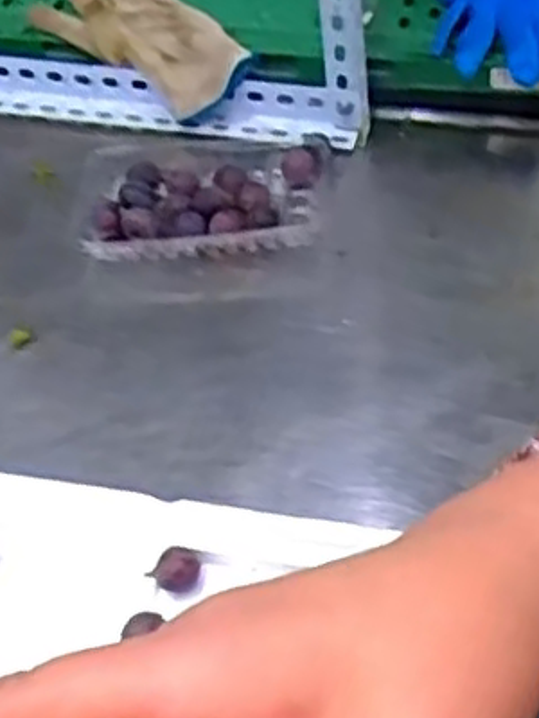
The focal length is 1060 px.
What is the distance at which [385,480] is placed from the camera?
625mm

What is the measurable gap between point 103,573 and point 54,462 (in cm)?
10.9

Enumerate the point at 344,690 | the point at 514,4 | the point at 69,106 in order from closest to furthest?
the point at 344,690 → the point at 514,4 → the point at 69,106

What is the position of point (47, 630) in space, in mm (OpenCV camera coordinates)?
(-119, 146, 576)

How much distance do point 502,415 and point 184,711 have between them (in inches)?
18.43

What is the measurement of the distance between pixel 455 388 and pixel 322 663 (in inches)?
18.37

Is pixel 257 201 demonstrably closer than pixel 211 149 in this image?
Yes

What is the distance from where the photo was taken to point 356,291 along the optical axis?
2.373ft

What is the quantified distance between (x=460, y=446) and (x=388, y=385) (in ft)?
0.212

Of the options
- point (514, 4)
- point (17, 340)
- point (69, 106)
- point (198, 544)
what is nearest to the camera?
point (198, 544)

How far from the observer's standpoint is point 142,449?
0.666 meters

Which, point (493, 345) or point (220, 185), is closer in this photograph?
point (493, 345)

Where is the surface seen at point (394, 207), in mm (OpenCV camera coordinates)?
(92, -111, 779)

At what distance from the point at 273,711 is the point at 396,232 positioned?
585mm

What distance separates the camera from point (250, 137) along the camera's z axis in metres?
0.852

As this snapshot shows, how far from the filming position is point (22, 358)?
2.363 feet

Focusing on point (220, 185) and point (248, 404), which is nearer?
point (248, 404)

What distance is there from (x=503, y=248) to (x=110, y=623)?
376mm

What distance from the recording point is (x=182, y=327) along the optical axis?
0.728m

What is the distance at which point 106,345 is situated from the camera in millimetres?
722

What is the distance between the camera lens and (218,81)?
0.842 m

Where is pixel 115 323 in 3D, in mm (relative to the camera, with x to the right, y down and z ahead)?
(-104, -24, 734)

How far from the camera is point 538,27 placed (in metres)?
0.799
